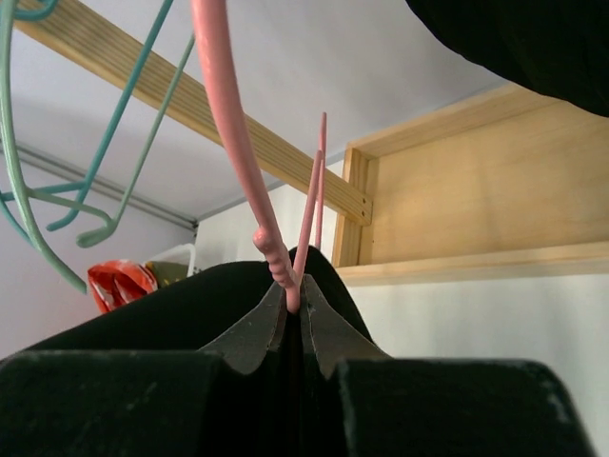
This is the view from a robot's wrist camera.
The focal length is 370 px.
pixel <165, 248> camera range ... 99 centimeters
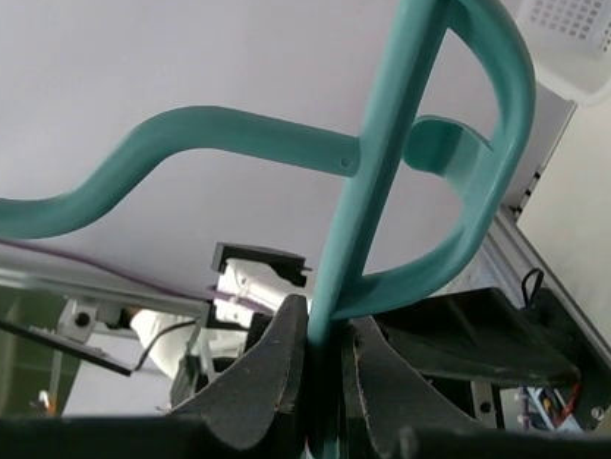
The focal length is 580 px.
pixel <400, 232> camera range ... 93 centimeters
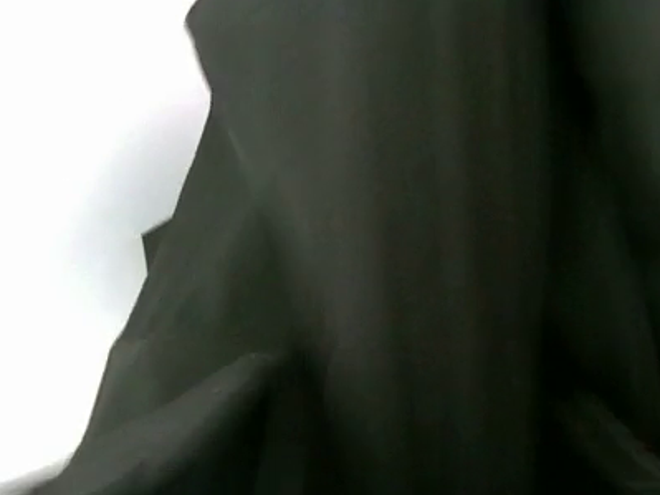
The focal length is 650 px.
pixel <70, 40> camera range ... 25 centimeters
